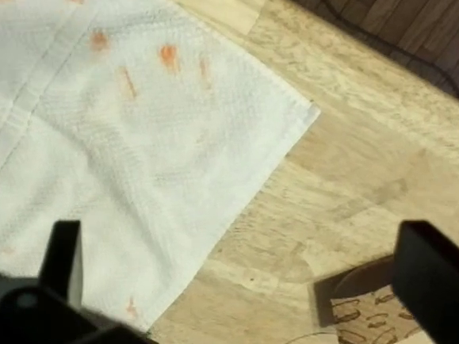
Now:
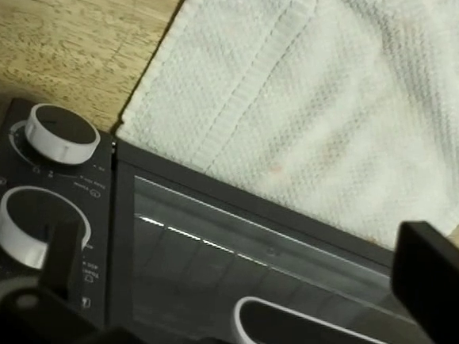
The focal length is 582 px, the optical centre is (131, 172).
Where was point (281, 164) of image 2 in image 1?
[12, 246]
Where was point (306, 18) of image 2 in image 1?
[18, 136]
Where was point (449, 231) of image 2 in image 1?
[164, 308]
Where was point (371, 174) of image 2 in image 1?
[92, 259]
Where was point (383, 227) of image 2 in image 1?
[107, 302]
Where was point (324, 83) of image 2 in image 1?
[43, 186]
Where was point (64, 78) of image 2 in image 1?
out of view
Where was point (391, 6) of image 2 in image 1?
[91, 131]
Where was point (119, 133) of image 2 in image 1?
out of view
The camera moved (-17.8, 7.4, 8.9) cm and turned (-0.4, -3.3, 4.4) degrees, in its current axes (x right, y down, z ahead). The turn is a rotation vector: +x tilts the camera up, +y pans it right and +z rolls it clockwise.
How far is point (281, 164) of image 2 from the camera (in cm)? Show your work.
In image 1: (12, 246)
Lens distortion: small
Without the rotation = (12, 246) rotated by (0.4, 3.3, -4.4) degrees = (52, 249)
Parallax in x = 52 - 281 = -229 px
Pixels from centre = 52 - 131 = -79 px
Depth = (focal length * move right - pixels from centre * move ahead) / parallax = (582 * (-17.8) - (-79) * 8.9) / (-229) = (-10359.6 - (-703.1)) / (-229) = -9656.5 / (-229) = 42.2 cm
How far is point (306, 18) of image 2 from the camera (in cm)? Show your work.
In image 1: (18, 136)
Lens distortion: small
Without the rotation = (18, 136) rotated by (0.4, 3.3, -4.4) degrees = (50, 140)
Parallax in x = 50 - 306 = -256 px
Pixels from centre = 50 - 131 = -81 px
Depth = (focal length * move right - pixels from centre * move ahead) / parallax = (582 * (-17.8) - (-81) * 8.9) / (-256) = (-10359.6 - (-720.9)) / (-256) = -9638.7 / (-256) = 37.7 cm
